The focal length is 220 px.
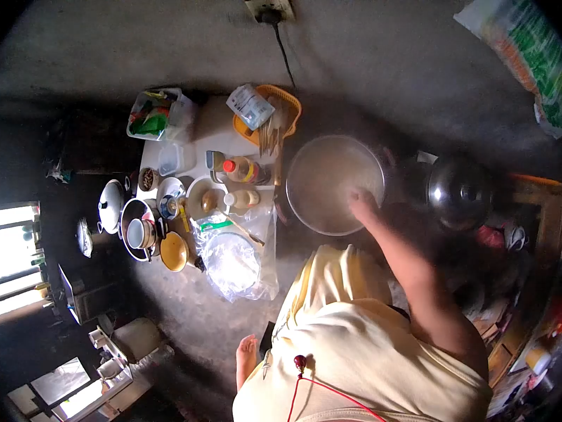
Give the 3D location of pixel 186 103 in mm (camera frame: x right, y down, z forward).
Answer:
(-393, -447, 757)

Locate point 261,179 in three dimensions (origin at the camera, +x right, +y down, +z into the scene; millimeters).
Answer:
(-68, -111, 753)

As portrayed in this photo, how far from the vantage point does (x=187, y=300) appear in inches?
66.16

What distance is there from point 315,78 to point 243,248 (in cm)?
62.7

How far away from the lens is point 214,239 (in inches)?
31.10

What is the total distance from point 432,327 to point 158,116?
1.05 m

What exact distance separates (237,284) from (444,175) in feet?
2.78

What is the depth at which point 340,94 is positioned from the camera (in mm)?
650

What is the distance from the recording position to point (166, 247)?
0.89 metres

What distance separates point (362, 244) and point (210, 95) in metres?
0.95

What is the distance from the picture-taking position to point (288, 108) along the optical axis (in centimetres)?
69.9

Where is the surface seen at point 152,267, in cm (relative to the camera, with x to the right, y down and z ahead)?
(-122.0, 52.8, 173.5)

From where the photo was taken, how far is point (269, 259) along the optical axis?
0.79 meters

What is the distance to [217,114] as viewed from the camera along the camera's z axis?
83.2 centimetres

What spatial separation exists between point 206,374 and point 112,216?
2022 mm

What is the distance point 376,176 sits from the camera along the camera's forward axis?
70.8 centimetres

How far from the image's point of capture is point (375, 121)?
0.67 m
